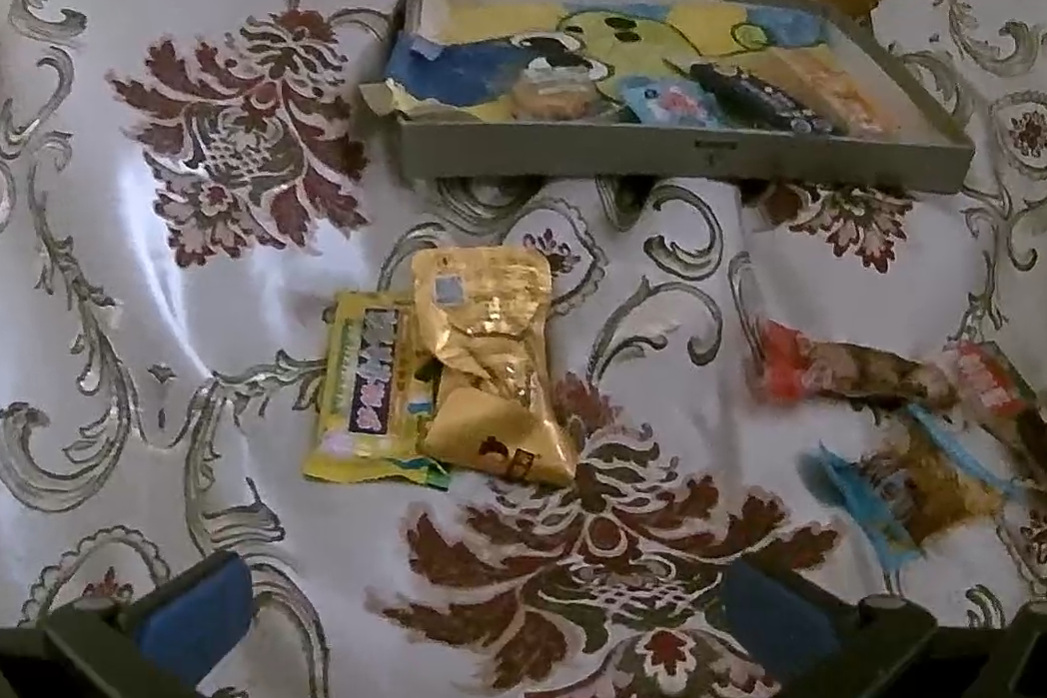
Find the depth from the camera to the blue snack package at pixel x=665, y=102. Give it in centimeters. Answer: 41.6 cm
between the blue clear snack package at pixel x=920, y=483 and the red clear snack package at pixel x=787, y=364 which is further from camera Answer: the red clear snack package
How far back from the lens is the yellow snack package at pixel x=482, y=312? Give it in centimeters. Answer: 31.6 cm
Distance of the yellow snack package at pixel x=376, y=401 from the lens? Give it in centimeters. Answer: 31.0 cm
